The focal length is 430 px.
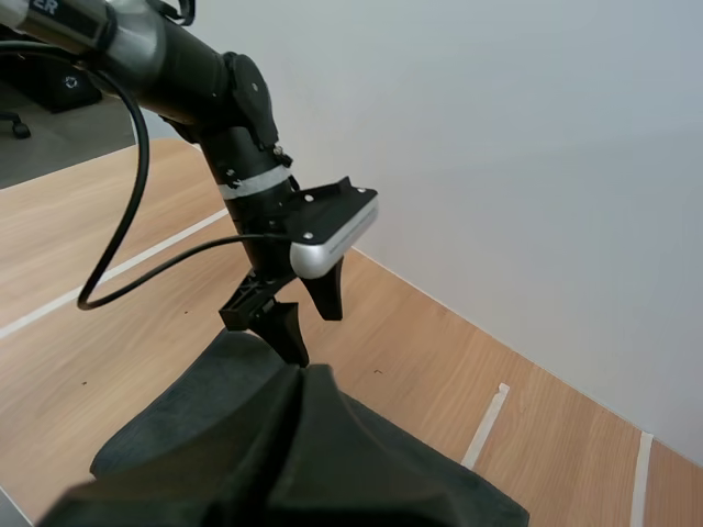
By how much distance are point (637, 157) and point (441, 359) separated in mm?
290

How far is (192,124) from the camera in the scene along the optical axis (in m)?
0.32

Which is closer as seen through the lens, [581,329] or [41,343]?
[41,343]

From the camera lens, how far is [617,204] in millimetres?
388

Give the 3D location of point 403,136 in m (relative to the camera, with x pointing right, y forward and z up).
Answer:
(0.054, 0.481, 0.148)

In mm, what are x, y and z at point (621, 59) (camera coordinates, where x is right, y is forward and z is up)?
(209, 333, 164)

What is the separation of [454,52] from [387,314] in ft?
1.00

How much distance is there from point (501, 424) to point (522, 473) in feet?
0.17

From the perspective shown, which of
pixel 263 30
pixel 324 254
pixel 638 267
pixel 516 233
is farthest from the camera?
pixel 263 30

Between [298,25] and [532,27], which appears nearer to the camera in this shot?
[532,27]

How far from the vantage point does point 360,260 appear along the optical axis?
1.980ft

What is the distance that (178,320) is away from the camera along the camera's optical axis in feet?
1.56

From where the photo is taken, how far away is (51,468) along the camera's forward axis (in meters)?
0.35

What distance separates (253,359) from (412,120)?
12.18 inches

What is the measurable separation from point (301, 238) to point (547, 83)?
0.845 feet

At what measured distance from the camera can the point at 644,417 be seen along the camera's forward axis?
1.594 feet

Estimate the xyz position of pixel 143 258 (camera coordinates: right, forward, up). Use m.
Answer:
(-0.265, 0.527, 0.011)

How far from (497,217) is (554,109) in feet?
0.41

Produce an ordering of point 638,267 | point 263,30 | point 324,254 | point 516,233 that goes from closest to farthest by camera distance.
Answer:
point 324,254, point 638,267, point 516,233, point 263,30

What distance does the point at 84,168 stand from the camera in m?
0.62

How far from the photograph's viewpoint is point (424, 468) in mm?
397

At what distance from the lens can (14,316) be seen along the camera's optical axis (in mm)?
439

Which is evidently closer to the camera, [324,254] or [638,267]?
[324,254]
